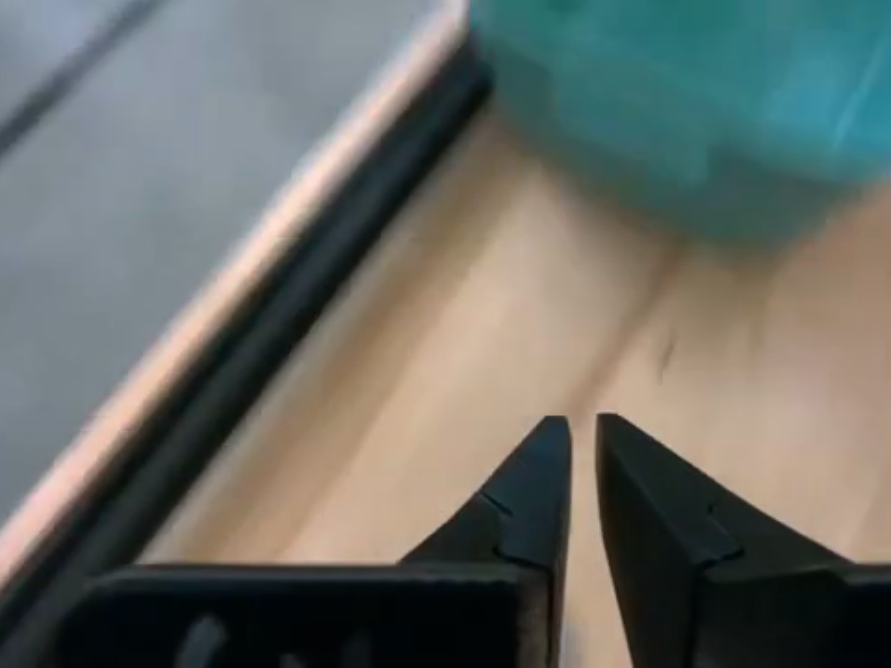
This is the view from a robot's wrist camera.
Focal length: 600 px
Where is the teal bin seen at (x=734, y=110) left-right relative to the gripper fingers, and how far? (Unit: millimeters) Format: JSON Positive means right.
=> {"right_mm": 35}
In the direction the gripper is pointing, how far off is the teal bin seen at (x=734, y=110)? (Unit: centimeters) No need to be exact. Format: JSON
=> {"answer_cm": 5}
